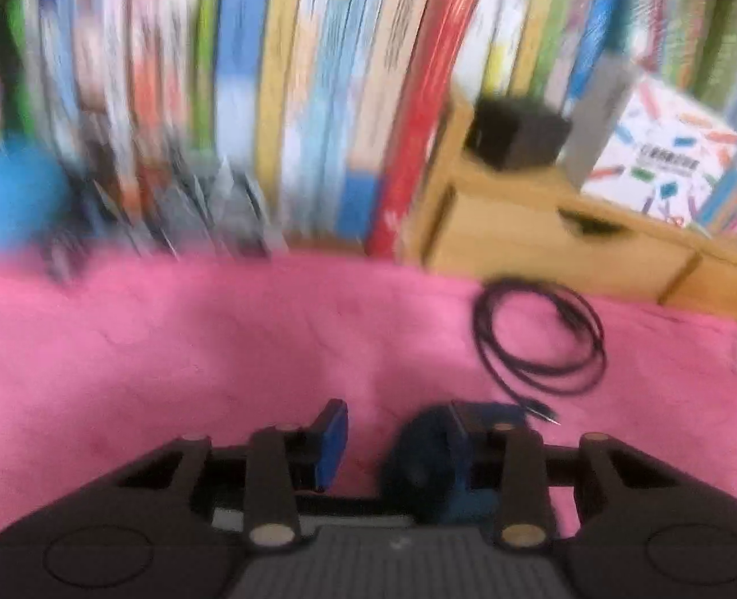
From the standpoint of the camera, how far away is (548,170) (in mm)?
273

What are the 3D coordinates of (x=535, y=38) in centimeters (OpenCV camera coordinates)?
(11.5, -18.8, 24.7)

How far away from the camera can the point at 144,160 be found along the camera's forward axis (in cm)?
23.9

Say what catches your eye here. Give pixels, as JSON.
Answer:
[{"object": "cable", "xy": [538, 331]}, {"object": "towel", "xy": [171, 349]}]

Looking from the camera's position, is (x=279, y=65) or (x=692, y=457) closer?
(x=692, y=457)

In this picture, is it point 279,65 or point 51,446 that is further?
point 279,65

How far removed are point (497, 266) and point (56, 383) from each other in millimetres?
266

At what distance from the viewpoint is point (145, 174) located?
0.241m

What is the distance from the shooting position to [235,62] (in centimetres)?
23.7

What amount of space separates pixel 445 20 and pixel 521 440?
0.226 meters

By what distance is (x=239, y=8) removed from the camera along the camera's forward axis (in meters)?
0.215

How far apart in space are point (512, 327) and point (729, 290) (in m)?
0.292

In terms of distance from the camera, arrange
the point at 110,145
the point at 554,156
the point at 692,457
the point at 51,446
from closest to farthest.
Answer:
the point at 51,446
the point at 692,457
the point at 110,145
the point at 554,156

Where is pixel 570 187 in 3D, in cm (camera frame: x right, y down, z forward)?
(14.0, -8.0, 26.9)

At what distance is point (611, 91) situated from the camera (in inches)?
9.02

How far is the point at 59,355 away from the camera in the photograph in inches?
6.16

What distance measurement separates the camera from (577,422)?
194 millimetres

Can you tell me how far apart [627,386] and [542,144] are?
0.543 ft
